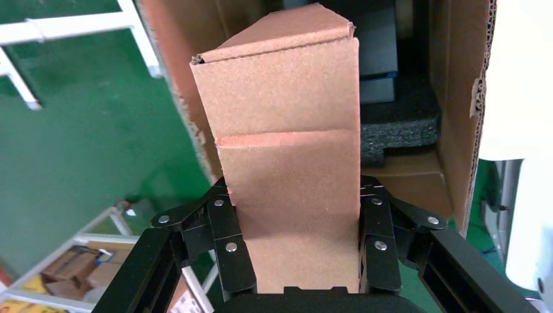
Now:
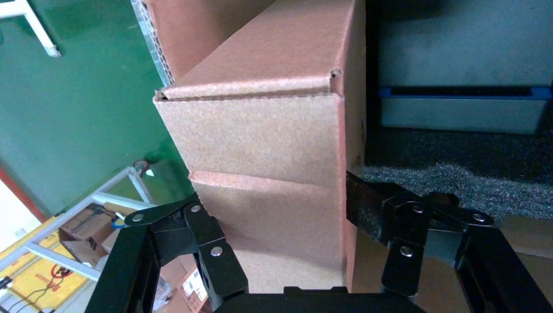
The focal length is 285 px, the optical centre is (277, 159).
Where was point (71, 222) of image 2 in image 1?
[53, 265]
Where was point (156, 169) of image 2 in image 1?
[137, 208]
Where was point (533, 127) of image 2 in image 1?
[390, 98]
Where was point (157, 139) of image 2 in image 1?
[138, 178]
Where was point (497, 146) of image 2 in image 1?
[370, 111]
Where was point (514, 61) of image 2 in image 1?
[370, 59]
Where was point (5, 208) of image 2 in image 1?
out of view
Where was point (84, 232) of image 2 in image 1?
[68, 272]
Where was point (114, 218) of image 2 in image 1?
[98, 255]
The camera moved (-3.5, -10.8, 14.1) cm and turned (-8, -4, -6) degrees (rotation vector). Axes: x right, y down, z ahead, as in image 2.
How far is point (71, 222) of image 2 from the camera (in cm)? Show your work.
Match in image 1: (53, 265)
Lens distortion: small
With the camera's turn undone = (53, 265) rotated by (8, 4, 6) degrees = (83, 197)
Disparity in y = 197 - 222 = -25 px
Pixels from centre = 197 - 159 = 38 px
Depth = (focal length · move down - pixels from centre · move ahead) / disparity = (285 · (-10.8) - 38 · 14.1) / (-25) = (-3078 - 535.8) / (-25) = -3613.8 / (-25) = 144.6 cm
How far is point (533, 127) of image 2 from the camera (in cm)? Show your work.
Match in image 1: (390, 98)
Lens distortion: small
With the camera's turn undone = (390, 98) rotated by (8, 4, 6) degrees = (427, 66)
Disparity in x = 427 - 533 = -106 px
Pixels from centre = 427 - 277 = 150 px
Depth = (focal length · move right - pixels from centre · move ahead) / disparity = (285 · (-3.5) - 150 · 14.1) / (-106) = (-997.5 - 2115) / (-106) = -3112.5 / (-106) = 29.4 cm
